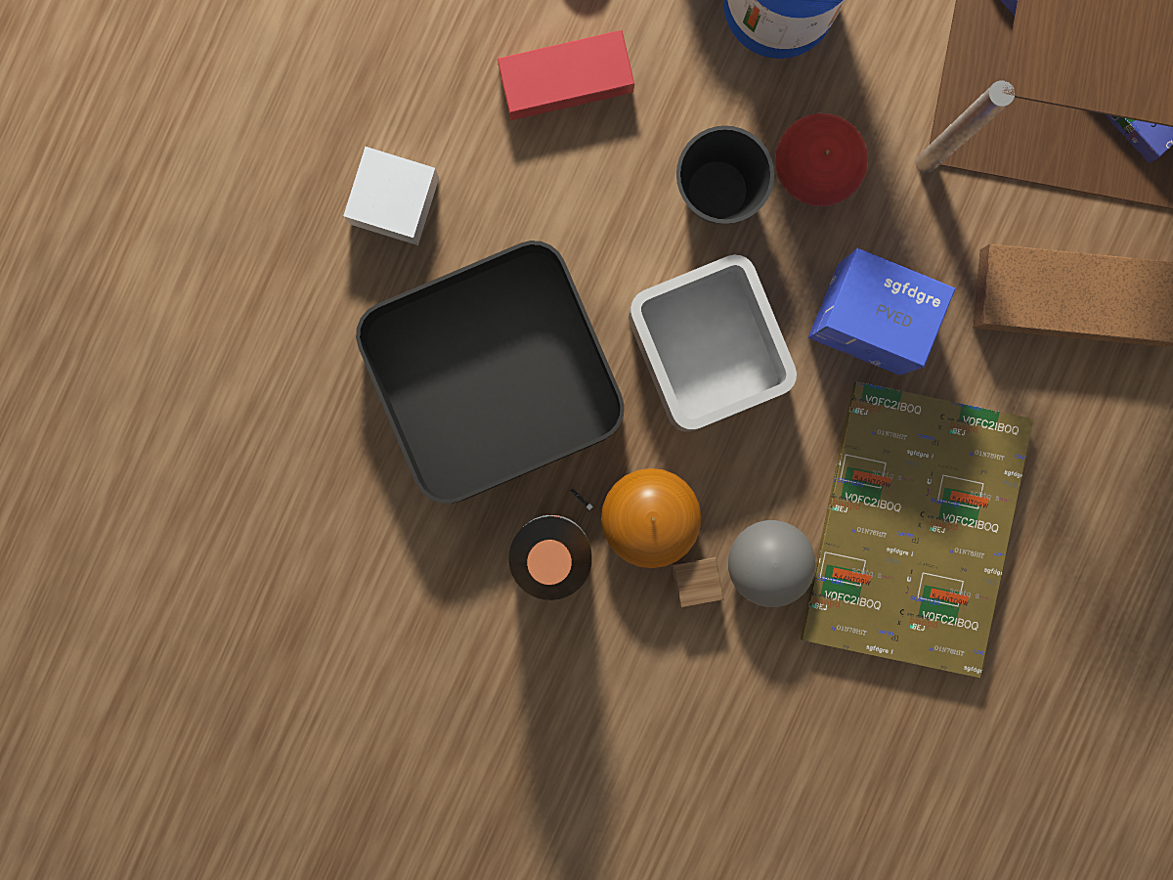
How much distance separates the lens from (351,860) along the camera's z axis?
178.6cm

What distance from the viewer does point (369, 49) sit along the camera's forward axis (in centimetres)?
180.0

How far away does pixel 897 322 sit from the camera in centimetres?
167.4

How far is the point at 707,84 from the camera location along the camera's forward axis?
1801 millimetres

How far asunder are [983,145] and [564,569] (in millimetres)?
512

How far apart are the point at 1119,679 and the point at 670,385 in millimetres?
425

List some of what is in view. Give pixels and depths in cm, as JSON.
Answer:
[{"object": "bottle", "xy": [550, 557], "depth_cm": 156.1}, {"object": "ball", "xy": [771, 563], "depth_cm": 172.7}]

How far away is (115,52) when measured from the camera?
179.8cm

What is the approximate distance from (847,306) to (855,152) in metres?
0.139

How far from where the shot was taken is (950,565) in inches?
69.86

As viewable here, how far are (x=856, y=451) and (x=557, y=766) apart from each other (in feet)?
1.104

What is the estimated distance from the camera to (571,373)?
1792 millimetres

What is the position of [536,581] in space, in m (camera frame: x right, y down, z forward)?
(-0.035, 0.099, 1.620)

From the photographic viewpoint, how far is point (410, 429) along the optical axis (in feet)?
5.874

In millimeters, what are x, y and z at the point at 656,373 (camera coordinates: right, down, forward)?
(52, -50, 1725)
